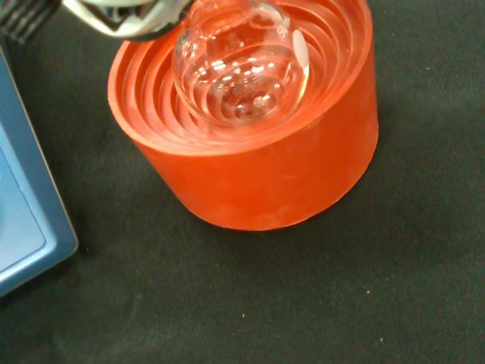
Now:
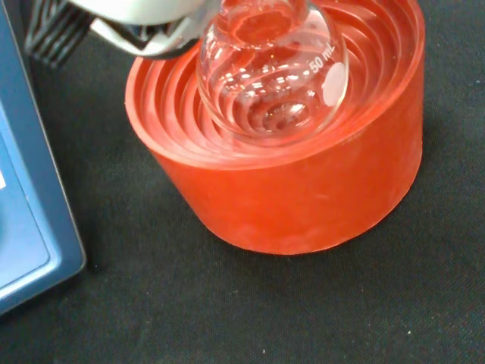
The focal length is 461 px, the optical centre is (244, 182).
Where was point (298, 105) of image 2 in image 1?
[265, 96]
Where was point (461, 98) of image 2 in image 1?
[413, 84]
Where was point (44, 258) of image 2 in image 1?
[40, 243]
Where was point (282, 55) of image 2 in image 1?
[248, 48]
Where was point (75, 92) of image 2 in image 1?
[56, 87]
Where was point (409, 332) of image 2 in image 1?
[368, 292]
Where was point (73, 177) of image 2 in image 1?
[60, 169]
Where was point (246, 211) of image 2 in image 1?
[223, 192]
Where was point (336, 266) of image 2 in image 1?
[305, 238]
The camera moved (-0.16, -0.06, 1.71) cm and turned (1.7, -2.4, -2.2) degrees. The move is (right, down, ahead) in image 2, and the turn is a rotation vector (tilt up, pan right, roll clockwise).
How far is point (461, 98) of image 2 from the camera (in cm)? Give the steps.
In image 1: (413, 84)
Lens distortion: small
Without the rotation = (413, 84) rotated by (-1.7, 2.4, 2.2) degrees = (438, 104)
Disparity in x = 438 − 461 = -23 px
Pixels from centre = 438 − 244 = 194 px
Depth = (focal length × move right − pixels from centre × move ahead) / disparity = (461 × (-0.16) − 194 × 1.71) / (-23) = (-73.76 − 331.74) / (-23) = -405.5 / (-23) = 17.6 cm
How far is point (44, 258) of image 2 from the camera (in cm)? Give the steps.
In image 1: (40, 243)
Lens distortion: small
Without the rotation = (40, 243) rotated by (-1.7, 2.4, 2.2) degrees = (60, 248)
Disparity in x = 60 − 44 = 16 px
Pixels from centre = 60 − 244 = -184 px
Depth = (focal length × move right − pixels from centre × move ahead) / disparity = (461 × (-0.16) − (-184) × 1.71) / 16 = (-73.76 − (-314.64)) / 16 = 240.88 / 16 = 15.1 cm
